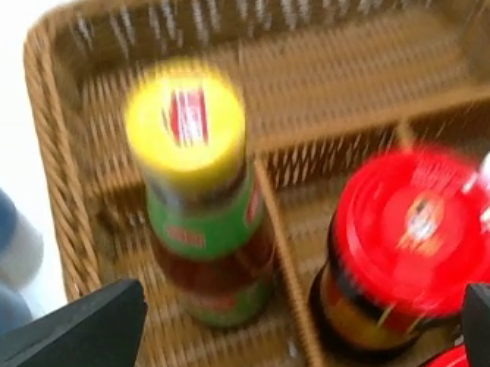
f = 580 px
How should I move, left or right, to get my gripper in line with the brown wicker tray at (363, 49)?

Right.

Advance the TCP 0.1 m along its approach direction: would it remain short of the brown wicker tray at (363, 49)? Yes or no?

Yes.

